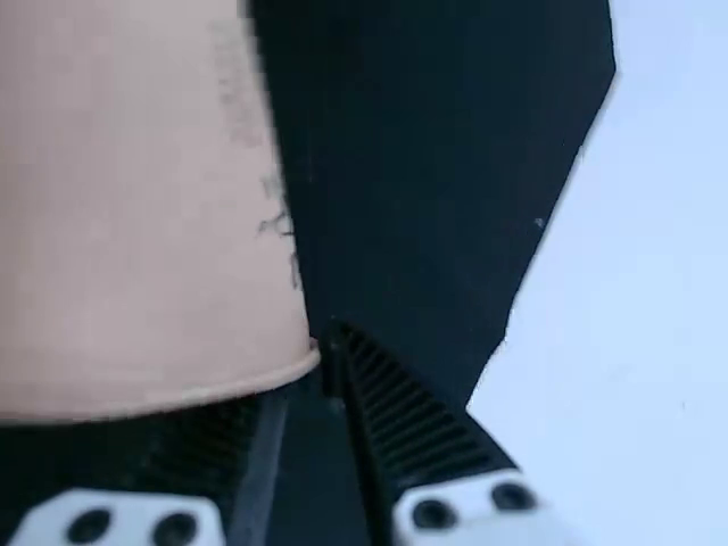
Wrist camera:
Depth reading at the spot at pixel (571, 386) (cm)?
Answer: It's 40.3 cm away.
Compute the depth of the spot at pixel (622, 415) in camera coordinates. (Unit: cm)
Answer: That's 39.0 cm.
What is the distance between the camera and the spot at pixel (726, 206) (cm)?
Answer: The spot at pixel (726, 206) sits about 40.2 cm away.
dist the spot at pixel (726, 206) to the spot at pixel (622, 415) (cm)?
Answer: roughly 18.2 cm
what is distance of the spot at pixel (666, 391) to the camera
(Unit: cm)
Answer: The camera is 38.5 cm from the spot at pixel (666, 391).
the camera and the spot at pixel (721, 229) less than 90 cm apart?
Answer: Yes
